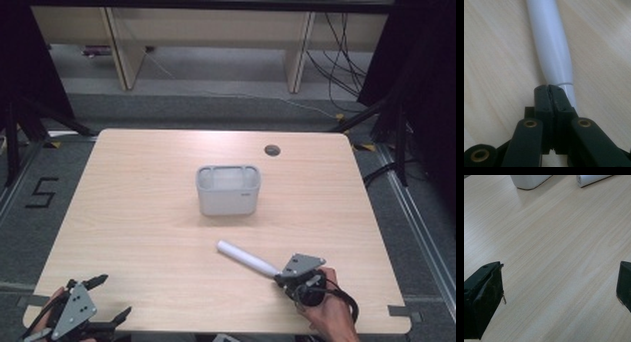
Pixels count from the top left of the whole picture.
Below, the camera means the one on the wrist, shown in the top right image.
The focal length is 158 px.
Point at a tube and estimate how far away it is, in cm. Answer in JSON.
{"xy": [550, 40], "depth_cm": 10.6}
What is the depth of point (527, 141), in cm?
5.9
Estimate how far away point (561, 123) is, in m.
0.07
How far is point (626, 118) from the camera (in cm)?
12.6
